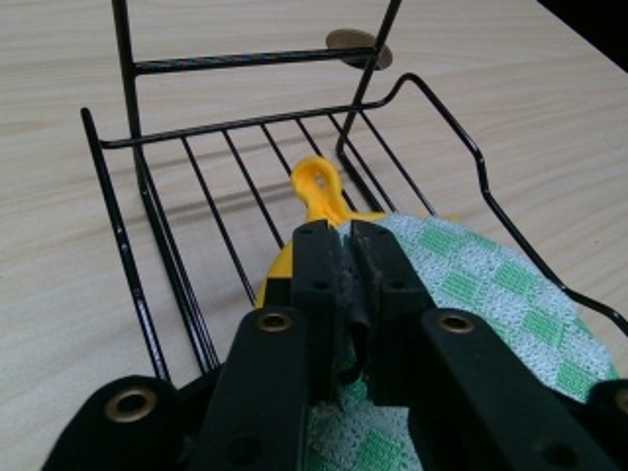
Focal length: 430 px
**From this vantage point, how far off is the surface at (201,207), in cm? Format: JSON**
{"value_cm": 19.6}

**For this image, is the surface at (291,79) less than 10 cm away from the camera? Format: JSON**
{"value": false}

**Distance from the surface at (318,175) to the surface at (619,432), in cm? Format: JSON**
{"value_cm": 11.2}

